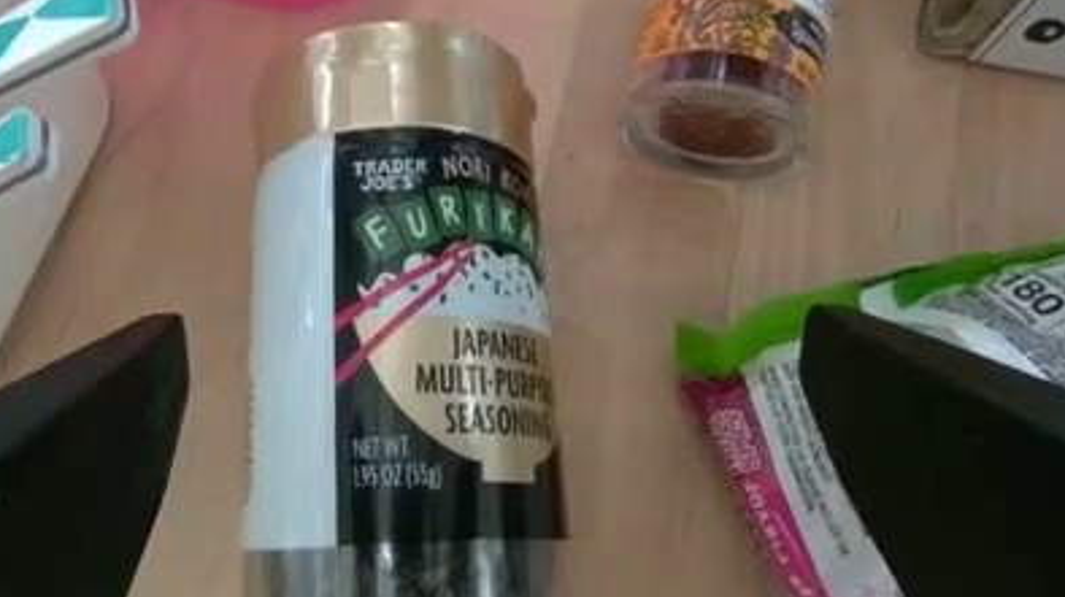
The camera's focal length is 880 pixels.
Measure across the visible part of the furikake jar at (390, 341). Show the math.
Physical span ≈ 5.4 cm
Opposite edges: (250, 341), (550, 341)
Span in pixels = 550 − 250 = 300 px
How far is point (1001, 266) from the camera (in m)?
0.177
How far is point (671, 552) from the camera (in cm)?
18.1
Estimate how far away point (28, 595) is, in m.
0.072
